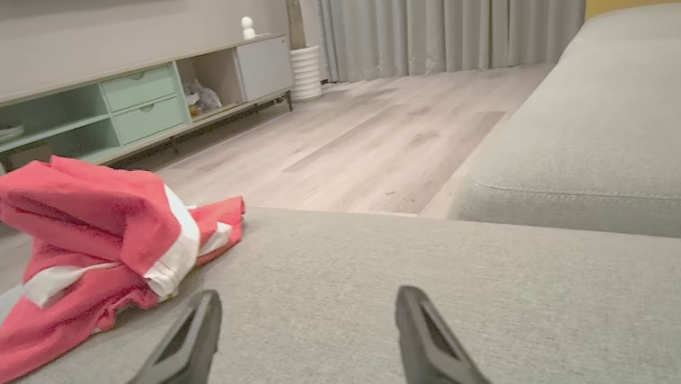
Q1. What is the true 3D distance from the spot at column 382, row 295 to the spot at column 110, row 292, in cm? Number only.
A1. 19.4

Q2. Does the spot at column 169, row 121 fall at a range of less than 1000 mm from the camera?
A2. no

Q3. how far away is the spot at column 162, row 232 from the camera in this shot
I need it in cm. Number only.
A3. 31.5

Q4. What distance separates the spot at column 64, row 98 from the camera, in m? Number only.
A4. 2.067

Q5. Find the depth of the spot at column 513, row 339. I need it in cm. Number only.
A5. 23.2

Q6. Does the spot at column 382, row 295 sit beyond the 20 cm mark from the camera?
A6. yes

